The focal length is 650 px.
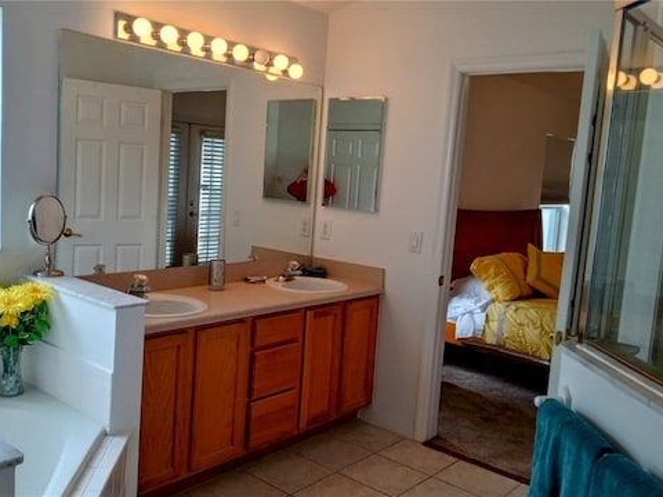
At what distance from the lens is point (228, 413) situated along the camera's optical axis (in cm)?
287

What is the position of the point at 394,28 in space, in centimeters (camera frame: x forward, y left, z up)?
(350, -34, 118)

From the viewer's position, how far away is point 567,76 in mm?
5544

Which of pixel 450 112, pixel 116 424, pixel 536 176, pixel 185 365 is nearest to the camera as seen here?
pixel 116 424

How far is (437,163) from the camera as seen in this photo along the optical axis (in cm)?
340

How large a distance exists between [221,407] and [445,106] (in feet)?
6.10

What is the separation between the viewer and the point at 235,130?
340 cm

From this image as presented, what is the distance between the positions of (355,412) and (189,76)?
2.06m

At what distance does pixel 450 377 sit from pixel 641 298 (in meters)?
2.47

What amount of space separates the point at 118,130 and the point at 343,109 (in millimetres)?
1420

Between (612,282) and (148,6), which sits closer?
(612,282)

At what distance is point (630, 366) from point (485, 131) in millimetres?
3903

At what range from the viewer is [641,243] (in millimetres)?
2351

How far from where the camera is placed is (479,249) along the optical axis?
17.6 ft

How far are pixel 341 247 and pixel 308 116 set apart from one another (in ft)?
2.60

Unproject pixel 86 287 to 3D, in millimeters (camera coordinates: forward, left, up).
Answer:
(2364, 917, -147)

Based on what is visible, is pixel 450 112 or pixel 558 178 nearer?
pixel 450 112

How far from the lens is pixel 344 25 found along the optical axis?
12.1ft

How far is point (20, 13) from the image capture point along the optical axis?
2.36 m

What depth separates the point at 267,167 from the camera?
3.65 metres

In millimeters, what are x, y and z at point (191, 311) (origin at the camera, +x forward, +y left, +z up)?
(2798, 615, -275)

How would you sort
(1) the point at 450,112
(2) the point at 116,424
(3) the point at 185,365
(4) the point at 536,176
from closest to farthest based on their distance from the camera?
(2) the point at 116,424, (3) the point at 185,365, (1) the point at 450,112, (4) the point at 536,176

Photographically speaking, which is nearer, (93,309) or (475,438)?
(93,309)
